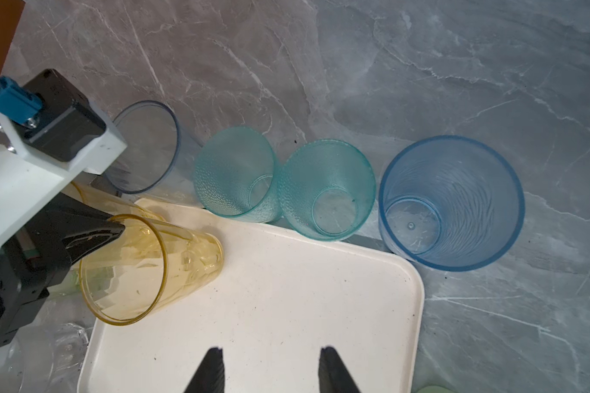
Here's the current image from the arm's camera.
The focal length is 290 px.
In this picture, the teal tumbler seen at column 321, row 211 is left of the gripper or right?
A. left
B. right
B
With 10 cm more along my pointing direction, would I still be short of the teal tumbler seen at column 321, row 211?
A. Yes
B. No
A
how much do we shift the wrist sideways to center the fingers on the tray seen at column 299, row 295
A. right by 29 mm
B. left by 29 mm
A
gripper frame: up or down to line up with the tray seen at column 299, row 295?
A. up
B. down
B
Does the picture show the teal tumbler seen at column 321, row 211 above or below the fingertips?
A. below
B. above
B
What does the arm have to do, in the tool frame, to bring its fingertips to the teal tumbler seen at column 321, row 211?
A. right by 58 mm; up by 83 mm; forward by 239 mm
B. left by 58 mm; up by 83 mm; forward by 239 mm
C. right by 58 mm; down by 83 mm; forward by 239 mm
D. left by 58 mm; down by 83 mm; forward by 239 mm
C
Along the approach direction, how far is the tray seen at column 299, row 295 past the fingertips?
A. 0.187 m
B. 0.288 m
A
